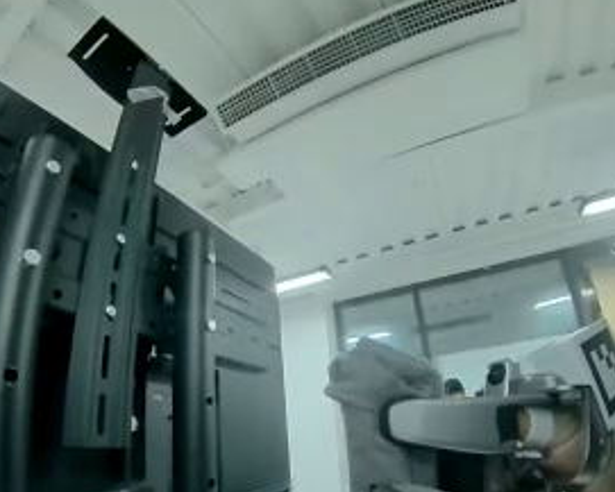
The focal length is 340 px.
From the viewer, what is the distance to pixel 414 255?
3.693m

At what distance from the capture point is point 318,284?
4.171 meters

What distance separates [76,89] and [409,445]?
214.2cm

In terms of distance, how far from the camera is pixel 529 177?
2.775 metres

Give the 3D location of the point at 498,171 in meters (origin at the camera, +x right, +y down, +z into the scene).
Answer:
(1.518, -0.640, 2.679)

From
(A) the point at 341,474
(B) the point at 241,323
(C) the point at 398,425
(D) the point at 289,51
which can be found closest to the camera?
(C) the point at 398,425

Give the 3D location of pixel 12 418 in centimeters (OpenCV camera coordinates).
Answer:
(-20.4, 11.0, 16.5)

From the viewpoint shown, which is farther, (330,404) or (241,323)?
(330,404)

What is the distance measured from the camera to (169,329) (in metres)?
0.396

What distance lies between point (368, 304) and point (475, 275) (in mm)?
1271

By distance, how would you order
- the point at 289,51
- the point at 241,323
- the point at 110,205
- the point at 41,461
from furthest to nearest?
the point at 289,51, the point at 241,323, the point at 110,205, the point at 41,461

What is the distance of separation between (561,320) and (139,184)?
408.4cm

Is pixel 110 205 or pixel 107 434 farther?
pixel 110 205

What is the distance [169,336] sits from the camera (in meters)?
0.391

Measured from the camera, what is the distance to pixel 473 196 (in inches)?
117.93

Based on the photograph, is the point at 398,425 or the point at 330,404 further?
the point at 330,404

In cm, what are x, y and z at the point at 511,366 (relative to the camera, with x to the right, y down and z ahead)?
(15.9, 8.5, 23.6)

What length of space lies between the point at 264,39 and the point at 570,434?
187.2 centimetres

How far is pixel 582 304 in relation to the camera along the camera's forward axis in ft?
10.042

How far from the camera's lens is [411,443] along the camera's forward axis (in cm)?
16.4

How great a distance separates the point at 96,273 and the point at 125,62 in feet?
1.383

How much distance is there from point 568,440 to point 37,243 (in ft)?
1.307

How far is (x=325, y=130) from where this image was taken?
176.8cm
